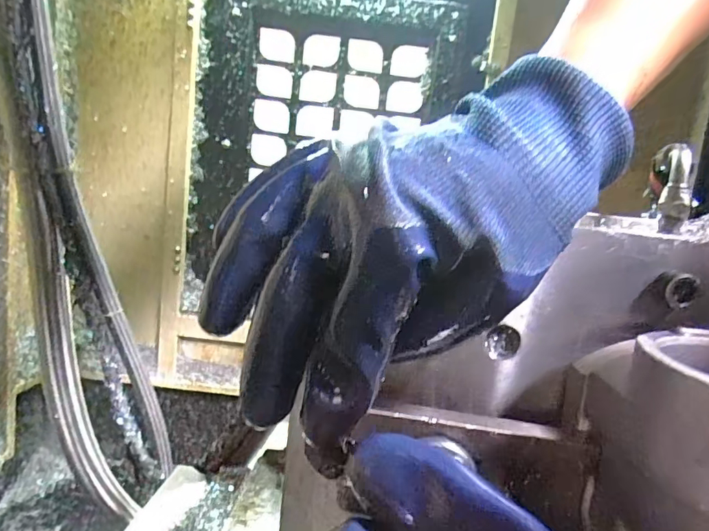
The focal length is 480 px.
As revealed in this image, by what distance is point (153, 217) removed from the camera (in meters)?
1.170

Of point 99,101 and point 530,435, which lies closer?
point 530,435

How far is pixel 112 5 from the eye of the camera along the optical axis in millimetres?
1086

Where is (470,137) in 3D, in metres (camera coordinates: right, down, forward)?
(0.039, -0.043, 0.159)

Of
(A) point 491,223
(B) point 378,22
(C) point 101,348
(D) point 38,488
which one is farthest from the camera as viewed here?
(D) point 38,488

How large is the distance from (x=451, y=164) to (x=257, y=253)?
7.8 cm

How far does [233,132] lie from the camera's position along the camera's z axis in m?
1.114

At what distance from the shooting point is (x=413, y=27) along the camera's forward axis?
104.4 centimetres

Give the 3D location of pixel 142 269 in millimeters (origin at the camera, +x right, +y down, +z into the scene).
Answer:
(-502, 11, 1194)

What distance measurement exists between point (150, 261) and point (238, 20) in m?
0.583

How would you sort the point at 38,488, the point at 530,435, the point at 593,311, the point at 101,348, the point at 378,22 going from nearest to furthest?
the point at 530,435 → the point at 593,311 → the point at 101,348 → the point at 378,22 → the point at 38,488

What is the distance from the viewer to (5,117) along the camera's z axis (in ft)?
2.091

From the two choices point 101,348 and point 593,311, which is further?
point 101,348

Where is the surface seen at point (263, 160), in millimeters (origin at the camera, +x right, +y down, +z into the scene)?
(-202, -236, 1107)

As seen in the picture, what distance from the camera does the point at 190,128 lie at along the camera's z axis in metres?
1.113

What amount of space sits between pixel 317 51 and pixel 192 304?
639 mm

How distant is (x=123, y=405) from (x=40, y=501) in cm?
64.7

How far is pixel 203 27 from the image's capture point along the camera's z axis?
1.083 m

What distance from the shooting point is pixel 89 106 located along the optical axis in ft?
3.842

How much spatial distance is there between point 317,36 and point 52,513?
1.179 metres

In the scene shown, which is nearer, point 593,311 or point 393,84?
point 593,311

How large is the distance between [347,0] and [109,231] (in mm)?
756

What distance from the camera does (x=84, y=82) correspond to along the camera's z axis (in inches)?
45.92
